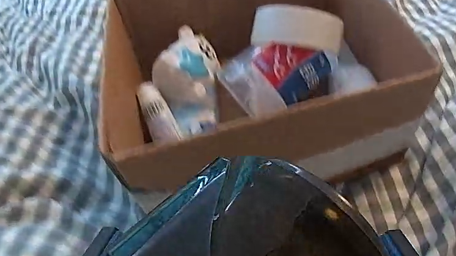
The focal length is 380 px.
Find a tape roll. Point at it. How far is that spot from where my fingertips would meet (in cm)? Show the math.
Where the fingertips would meet: at (250, 232), depth ≈ 13.1 cm
Tape roll: at (297, 25), depth ≈ 27.8 cm
Forward = object depth − fingertip depth = 27.8 − 13.1 = 14.7 cm
Right of the fingertips ≈ 3.6 cm
Down from the fingertips ≈ -11.7 cm
Total distance = √(forward² + right² + down²) = √(14.7² + 3.6² + (-11.7)²) = 19.1 cm
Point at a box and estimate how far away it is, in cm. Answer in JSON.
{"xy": [355, 133], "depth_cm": 23.7}
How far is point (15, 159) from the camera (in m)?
0.250
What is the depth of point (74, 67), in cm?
37.1
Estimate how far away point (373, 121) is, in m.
0.233
